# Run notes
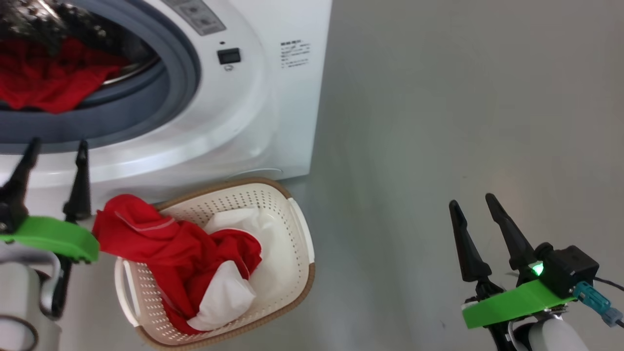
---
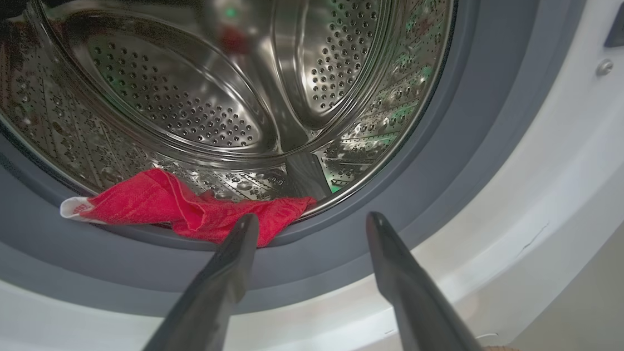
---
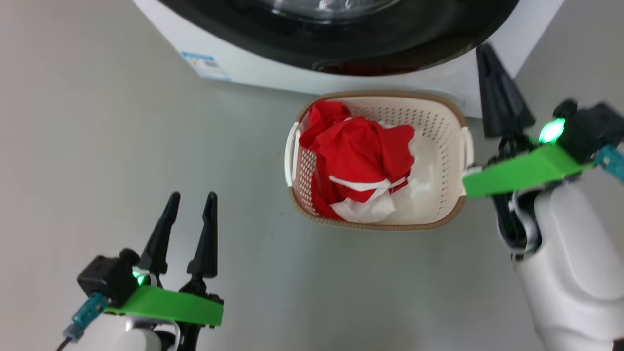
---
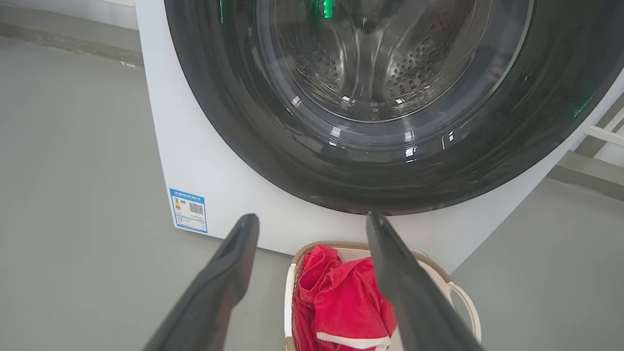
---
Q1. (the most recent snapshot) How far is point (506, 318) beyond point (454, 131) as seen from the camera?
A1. about 24.0 cm

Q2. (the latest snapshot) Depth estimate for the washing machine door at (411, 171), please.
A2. about 40.4 cm

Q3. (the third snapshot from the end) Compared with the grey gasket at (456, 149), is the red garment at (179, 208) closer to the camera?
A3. nope

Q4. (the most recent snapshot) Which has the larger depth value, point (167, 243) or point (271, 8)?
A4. point (167, 243)

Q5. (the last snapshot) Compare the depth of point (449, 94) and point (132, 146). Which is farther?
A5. point (132, 146)

